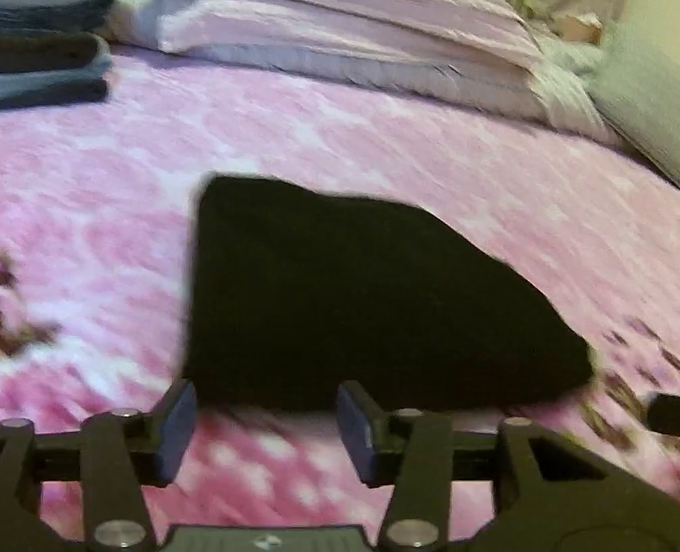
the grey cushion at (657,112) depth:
103.9 centimeters
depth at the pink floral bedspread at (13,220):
34.3 centimeters
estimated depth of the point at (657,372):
43.2 centimeters
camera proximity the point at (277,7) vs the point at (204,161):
the point at (204,161)
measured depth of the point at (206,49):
77.6 centimeters
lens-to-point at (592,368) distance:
37.8 centimeters
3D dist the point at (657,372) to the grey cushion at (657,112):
93.7 centimeters
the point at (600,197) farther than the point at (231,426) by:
53.6 centimeters
